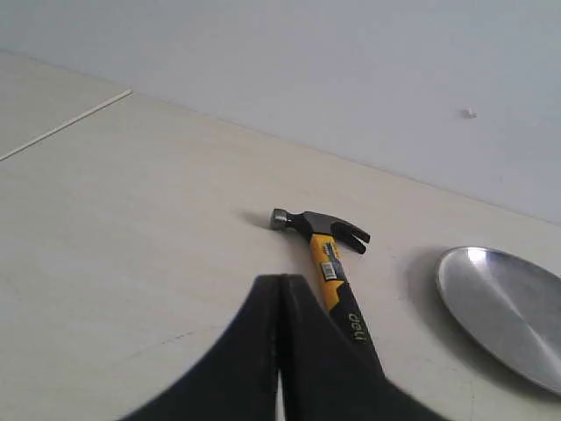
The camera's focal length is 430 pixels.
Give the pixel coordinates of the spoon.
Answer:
I can't tell, because I don't see any spoon.
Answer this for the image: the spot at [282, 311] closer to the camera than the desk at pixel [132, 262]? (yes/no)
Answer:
yes
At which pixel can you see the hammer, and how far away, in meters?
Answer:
[326, 260], 0.420 metres
